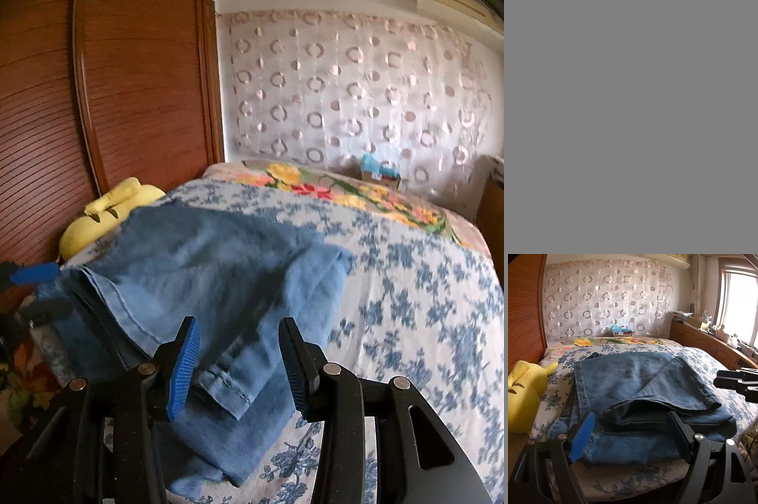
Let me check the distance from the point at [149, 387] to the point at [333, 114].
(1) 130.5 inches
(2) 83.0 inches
2
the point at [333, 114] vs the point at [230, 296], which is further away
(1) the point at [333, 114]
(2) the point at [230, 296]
1
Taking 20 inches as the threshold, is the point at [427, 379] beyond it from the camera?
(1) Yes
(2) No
2
